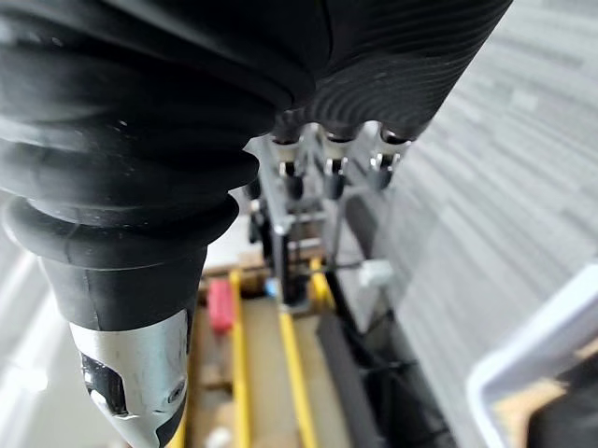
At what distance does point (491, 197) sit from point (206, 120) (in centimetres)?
106.0

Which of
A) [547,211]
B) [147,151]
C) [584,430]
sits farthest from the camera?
[547,211]

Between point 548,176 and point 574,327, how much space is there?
0.688 m

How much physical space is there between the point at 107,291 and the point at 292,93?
0.058m

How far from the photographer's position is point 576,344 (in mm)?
229

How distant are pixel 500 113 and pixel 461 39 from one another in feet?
3.222

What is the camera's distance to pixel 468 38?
0.067m

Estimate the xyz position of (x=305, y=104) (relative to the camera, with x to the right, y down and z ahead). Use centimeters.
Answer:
(0.3, -3.1, 6.8)

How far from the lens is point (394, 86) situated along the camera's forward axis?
3.17 inches

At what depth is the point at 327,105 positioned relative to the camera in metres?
0.093

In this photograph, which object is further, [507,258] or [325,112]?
[507,258]

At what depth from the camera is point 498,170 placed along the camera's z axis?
0.851 m

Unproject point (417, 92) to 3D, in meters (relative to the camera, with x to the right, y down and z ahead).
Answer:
(0.037, -0.042, 0.084)

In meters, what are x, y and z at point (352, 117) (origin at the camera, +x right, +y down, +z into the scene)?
(0.021, -0.040, 0.097)

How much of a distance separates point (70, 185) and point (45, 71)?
1.7 cm

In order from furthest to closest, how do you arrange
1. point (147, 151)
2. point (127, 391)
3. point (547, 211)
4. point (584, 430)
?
1. point (547, 211)
2. point (584, 430)
3. point (127, 391)
4. point (147, 151)

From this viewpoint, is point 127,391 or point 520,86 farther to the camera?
point 520,86

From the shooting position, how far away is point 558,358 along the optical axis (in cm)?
24.3

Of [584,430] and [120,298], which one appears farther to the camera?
[584,430]

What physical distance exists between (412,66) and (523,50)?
959 mm

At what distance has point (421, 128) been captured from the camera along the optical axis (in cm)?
10.6

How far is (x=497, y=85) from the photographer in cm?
80.4

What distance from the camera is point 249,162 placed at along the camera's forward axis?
0.222ft
